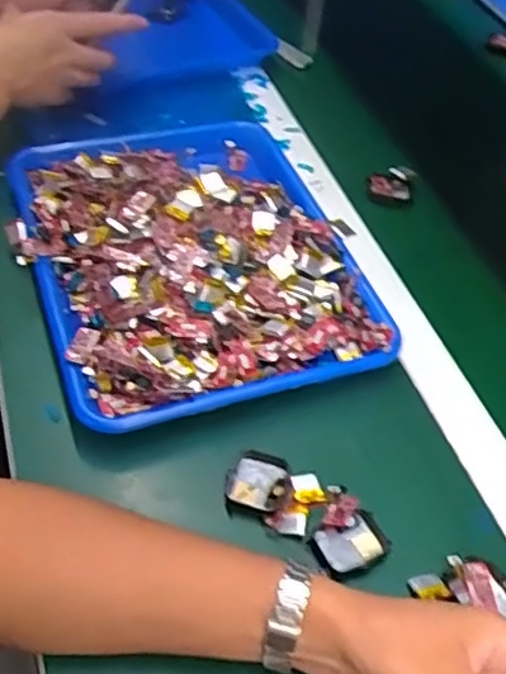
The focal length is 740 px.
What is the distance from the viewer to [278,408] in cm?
51.1

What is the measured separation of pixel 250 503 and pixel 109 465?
9.9 cm

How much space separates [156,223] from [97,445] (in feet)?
0.607

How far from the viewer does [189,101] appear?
0.798 meters

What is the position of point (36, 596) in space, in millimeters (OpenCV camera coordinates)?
(-111, 132, 380)

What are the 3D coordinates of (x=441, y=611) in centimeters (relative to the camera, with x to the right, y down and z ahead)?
(9.6, 14.0, 37.4)

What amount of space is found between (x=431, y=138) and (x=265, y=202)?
1.021 metres

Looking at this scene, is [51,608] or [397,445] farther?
[397,445]

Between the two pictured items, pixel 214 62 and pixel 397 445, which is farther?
pixel 214 62

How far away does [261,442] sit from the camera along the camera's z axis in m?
0.504

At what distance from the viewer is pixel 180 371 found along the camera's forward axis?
1.762ft

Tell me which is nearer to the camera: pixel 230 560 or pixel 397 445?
pixel 230 560

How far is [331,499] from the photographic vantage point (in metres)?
0.483

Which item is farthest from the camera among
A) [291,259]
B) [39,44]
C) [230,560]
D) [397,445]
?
[39,44]

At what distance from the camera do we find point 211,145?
28.61 inches

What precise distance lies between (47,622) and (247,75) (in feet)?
2.076

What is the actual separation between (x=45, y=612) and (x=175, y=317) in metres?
0.237

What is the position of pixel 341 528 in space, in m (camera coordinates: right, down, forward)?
(0.057, 0.123, 0.472)

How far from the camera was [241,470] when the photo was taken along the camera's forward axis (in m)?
0.493

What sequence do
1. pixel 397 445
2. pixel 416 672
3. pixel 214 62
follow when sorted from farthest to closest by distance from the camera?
pixel 214 62
pixel 397 445
pixel 416 672

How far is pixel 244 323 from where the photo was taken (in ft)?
1.818

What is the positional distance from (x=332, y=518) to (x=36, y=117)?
18.60 inches

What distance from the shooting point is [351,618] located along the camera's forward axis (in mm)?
370
